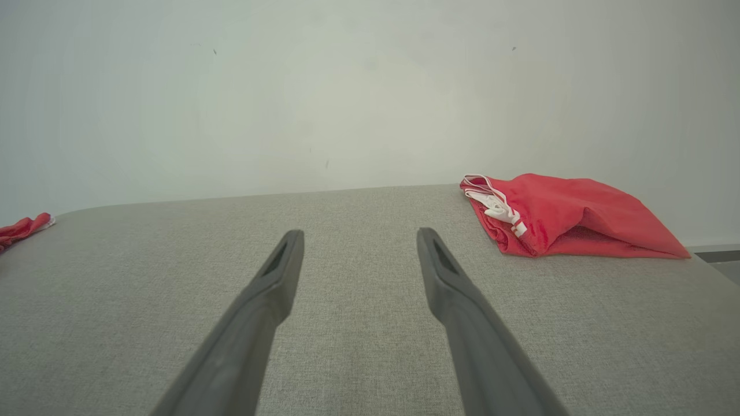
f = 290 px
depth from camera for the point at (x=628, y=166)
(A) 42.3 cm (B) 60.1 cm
B
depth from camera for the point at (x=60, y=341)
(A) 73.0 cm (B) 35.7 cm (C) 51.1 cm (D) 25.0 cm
D
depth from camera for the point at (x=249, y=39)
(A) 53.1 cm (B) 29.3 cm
A
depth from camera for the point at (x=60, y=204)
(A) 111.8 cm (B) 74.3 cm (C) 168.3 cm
B
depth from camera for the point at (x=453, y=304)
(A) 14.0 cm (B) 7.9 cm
B
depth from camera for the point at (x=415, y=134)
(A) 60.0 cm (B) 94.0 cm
A
